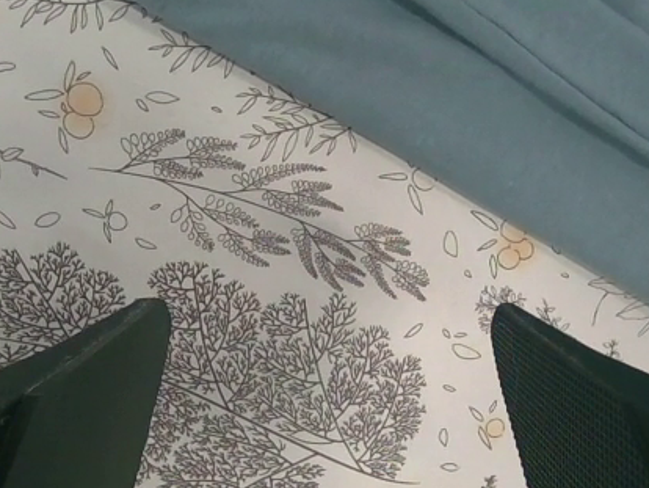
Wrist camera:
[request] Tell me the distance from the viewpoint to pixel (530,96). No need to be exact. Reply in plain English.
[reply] About 20 centimeters from the camera.
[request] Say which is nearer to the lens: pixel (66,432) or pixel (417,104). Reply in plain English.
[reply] It's pixel (66,432).
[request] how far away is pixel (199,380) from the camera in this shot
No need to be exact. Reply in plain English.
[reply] Maybe 20 centimeters.
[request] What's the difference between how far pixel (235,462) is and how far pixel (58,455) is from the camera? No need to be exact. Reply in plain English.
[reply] Pixel (235,462) sits 11 centimeters further back.
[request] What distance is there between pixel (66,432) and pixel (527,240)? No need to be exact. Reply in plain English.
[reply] About 16 centimeters, straight-line.
